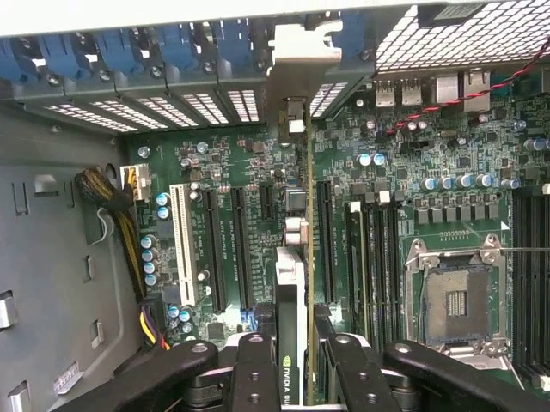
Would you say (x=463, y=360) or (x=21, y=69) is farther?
(x=463, y=360)

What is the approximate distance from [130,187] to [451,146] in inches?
8.62

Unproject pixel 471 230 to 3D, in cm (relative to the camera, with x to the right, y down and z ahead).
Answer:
(14.5, 1.5, 24.7)

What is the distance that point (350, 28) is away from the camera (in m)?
0.116

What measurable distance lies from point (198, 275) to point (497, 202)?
0.224m

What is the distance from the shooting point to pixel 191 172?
242 millimetres

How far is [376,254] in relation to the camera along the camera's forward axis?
0.247m

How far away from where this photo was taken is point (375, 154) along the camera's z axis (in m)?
0.237

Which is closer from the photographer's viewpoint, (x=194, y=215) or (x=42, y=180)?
(x=42, y=180)

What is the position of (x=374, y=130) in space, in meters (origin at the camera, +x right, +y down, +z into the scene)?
(0.071, -0.057, 0.240)

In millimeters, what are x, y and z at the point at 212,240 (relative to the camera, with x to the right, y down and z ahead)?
(-43, 22, 240)

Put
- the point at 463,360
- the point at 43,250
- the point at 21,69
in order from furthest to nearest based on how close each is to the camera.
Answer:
the point at 463,360
the point at 43,250
the point at 21,69

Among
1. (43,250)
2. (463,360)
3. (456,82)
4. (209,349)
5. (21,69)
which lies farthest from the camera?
(463,360)

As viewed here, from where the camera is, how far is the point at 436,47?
167mm

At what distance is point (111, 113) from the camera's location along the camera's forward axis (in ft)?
0.562

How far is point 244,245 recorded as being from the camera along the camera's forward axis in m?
0.245

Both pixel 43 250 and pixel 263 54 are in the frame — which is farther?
pixel 43 250

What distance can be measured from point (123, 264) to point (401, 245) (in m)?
0.199

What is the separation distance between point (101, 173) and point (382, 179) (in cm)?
18.2

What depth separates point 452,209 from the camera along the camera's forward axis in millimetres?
240

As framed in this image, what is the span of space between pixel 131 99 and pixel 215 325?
6.76 inches

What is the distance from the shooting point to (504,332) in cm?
25.5

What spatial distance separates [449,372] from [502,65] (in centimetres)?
20.0
